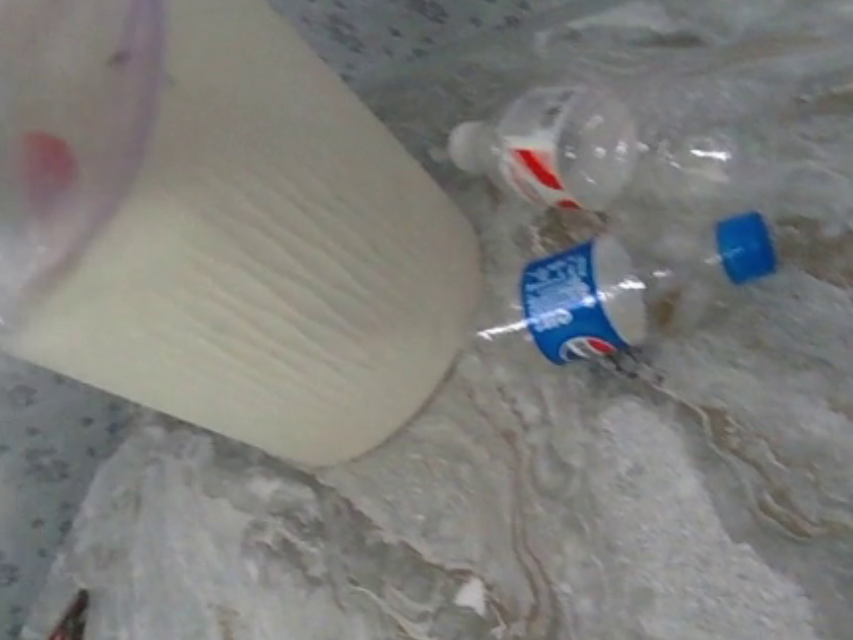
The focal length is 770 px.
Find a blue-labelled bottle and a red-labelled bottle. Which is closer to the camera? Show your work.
Blue-labelled bottle: at (597, 297), depth: about 36.4 cm
Red-labelled bottle: at (557, 145), depth: about 41.7 cm
Compare the depths: 36.4 < 41.7
Closer: blue-labelled bottle
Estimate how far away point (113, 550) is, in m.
0.693
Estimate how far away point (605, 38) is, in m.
0.529
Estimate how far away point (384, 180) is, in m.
0.419
